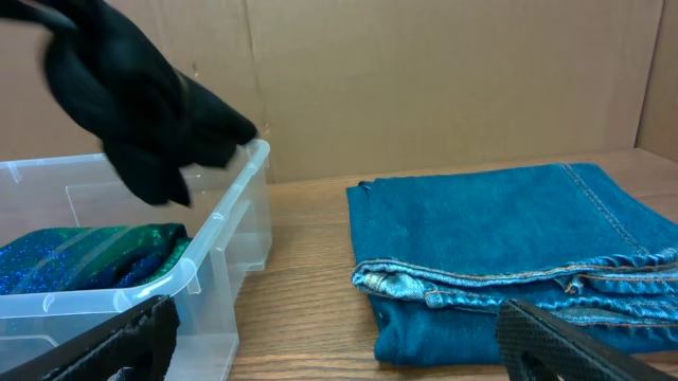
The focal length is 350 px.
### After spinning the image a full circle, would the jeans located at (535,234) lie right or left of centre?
right

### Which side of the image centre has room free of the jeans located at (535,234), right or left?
left

